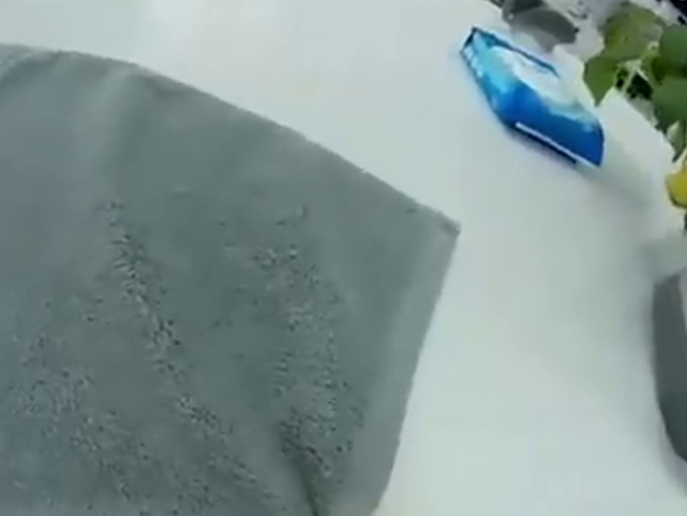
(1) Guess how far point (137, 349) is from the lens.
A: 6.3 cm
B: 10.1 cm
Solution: B
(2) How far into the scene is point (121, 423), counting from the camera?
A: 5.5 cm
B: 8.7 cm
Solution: B
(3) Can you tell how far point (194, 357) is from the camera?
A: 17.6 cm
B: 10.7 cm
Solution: B
